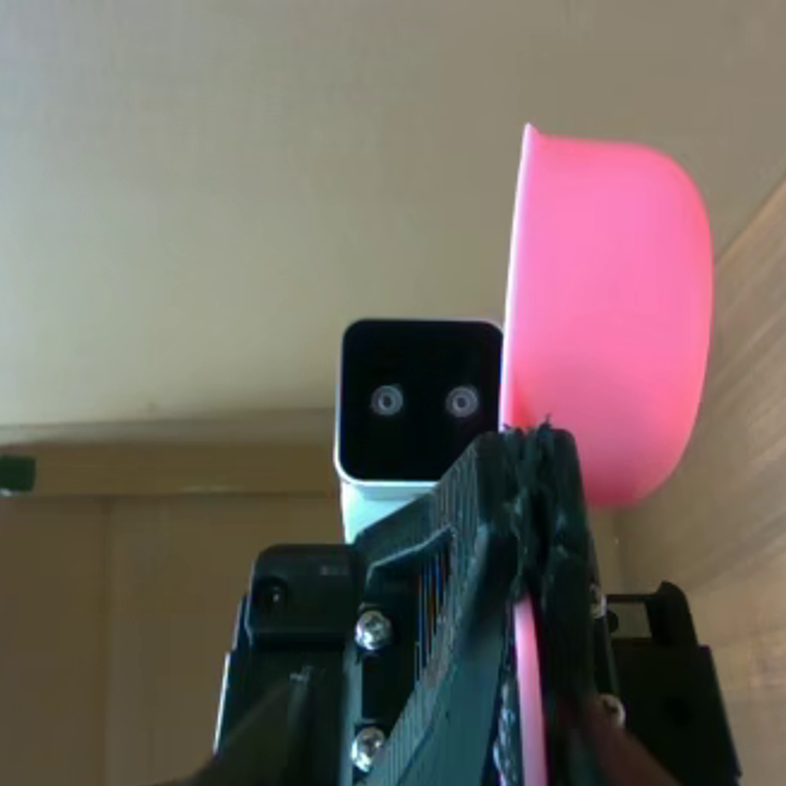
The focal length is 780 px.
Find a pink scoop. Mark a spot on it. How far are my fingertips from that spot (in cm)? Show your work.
Where the fingertips would meet: pixel (431, 715), depth ≈ 9.5 cm
Pink scoop: pixel (609, 303), depth ≈ 12.7 cm
Forward = object depth − fingertip depth = 12.7 − 9.5 = 3.2 cm
Right of the fingertips ≈ 2.9 cm
Down from the fingertips ≈ -5.6 cm
Distance = √(forward² + right² + down²) = √(3.2² + 2.9² + (-5.6)²) = 7.1 cm
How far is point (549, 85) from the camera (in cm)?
49.4
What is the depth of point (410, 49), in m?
0.458
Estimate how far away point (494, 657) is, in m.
0.090
